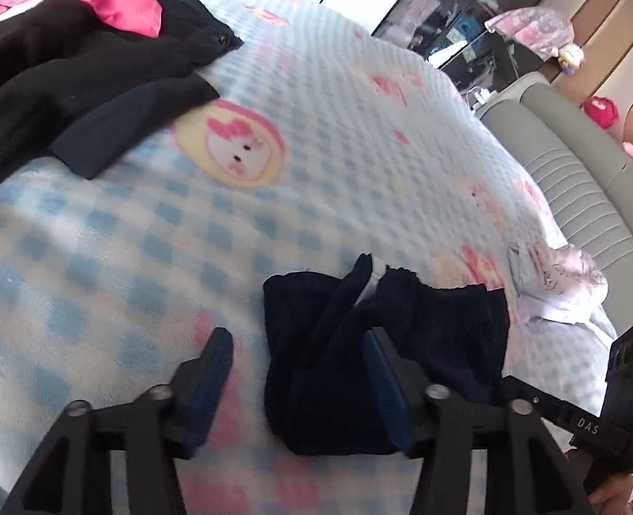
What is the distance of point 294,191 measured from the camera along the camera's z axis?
0.773ft

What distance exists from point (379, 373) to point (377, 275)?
0.086 meters

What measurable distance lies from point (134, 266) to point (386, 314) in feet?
0.416

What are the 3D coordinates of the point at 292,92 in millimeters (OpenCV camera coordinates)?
(-29, -219, 354)

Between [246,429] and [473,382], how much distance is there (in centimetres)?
14.8

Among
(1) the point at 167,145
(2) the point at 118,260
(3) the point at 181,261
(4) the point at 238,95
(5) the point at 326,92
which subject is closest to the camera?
(2) the point at 118,260

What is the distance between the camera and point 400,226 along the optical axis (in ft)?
0.976

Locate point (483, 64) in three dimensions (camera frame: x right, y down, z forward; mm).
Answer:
(1274, -1422, 1635)

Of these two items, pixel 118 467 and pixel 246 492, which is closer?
pixel 118 467

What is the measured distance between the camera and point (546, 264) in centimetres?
40.6

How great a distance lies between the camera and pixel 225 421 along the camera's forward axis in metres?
0.105

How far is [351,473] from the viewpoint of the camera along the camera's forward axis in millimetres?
127

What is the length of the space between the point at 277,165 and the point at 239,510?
0.793 feet

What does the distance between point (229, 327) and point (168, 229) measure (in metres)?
0.060

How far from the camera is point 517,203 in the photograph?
2.042 ft

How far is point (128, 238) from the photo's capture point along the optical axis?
12.1cm

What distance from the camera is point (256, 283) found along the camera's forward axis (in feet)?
0.525

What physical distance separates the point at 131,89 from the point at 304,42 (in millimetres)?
529

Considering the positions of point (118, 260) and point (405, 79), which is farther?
point (405, 79)

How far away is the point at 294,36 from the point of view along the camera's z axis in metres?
0.525

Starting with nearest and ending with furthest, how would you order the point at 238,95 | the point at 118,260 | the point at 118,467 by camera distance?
the point at 118,467 → the point at 118,260 → the point at 238,95

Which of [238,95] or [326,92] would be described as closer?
[238,95]

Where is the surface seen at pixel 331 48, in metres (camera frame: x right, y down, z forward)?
(0.047, -0.523, 0.619)
